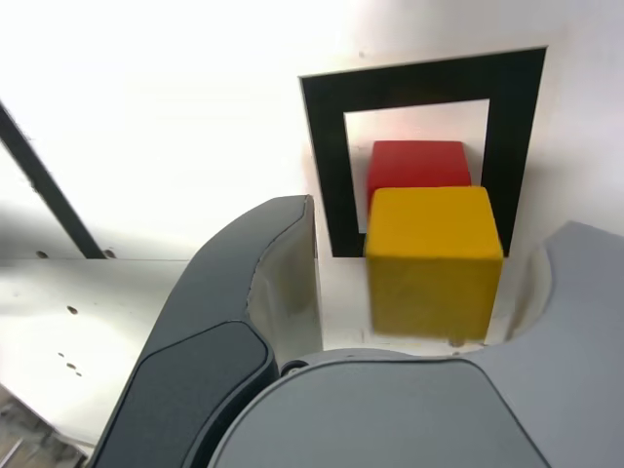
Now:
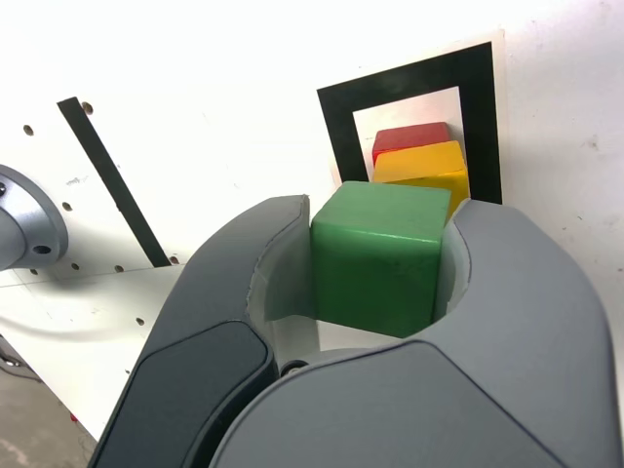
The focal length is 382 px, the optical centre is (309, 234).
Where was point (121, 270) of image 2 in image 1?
[45, 257]
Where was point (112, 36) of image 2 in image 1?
out of view
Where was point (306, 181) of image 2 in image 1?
[277, 189]
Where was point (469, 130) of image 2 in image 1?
[491, 155]
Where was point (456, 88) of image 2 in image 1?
[486, 101]
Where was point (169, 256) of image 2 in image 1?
[103, 249]
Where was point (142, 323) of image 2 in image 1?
[75, 312]
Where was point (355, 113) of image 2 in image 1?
[347, 115]
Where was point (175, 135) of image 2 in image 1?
[105, 110]
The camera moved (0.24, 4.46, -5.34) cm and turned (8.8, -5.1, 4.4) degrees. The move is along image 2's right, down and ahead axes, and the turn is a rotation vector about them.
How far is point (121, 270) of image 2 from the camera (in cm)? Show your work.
Same point in image 1: (45, 257)
Lens distortion: small
Without the rotation = (45, 257) rotated by (-8.8, 5.1, -4.4) degrees = (91, 332)
Parallax in y = 332 - 270 = 62 px
Pixels from centre = 332 - 234 = 98 px
Depth = (focal length × move down - pixels from centre × move ahead) / parallax = (382 × 4.46 - 98 × (-5.34)) / 62 = (1703.72 - (-523.32)) / 62 = 2227.04 / 62 = 35.9 cm
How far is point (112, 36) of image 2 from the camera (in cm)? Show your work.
Same point in image 1: out of view, so can't triangulate
Depth by eye ≈ 24.2 cm
